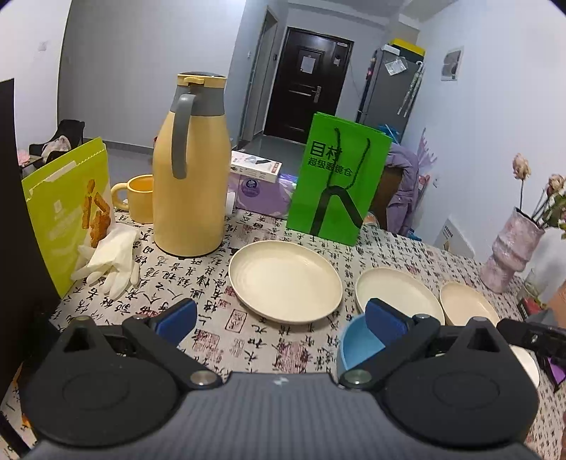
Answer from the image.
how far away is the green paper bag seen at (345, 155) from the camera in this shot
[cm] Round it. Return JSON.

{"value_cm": 53}

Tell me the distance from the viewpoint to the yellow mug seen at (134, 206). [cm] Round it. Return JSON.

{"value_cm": 51}

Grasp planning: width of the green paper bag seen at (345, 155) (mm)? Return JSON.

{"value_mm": 175}

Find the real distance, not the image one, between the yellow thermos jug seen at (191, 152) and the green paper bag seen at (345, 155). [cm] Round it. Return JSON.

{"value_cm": 32}

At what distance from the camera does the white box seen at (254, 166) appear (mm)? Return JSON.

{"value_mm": 595}

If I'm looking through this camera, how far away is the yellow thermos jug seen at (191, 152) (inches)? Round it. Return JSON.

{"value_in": 15}

